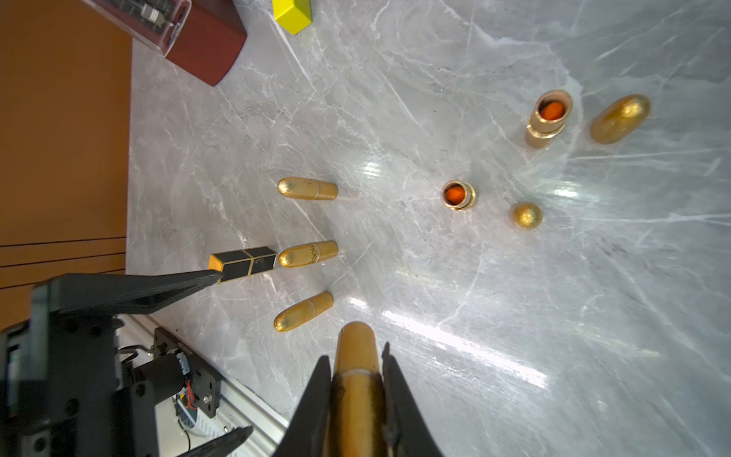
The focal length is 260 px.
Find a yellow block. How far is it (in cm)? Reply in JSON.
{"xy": [292, 14], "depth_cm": 27.3}
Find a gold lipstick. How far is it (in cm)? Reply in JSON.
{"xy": [355, 400], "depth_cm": 7.5}
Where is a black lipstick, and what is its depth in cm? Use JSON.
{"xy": [244, 261], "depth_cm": 28.5}
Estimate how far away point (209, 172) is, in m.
0.394
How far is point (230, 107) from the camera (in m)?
0.364
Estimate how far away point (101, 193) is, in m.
0.537
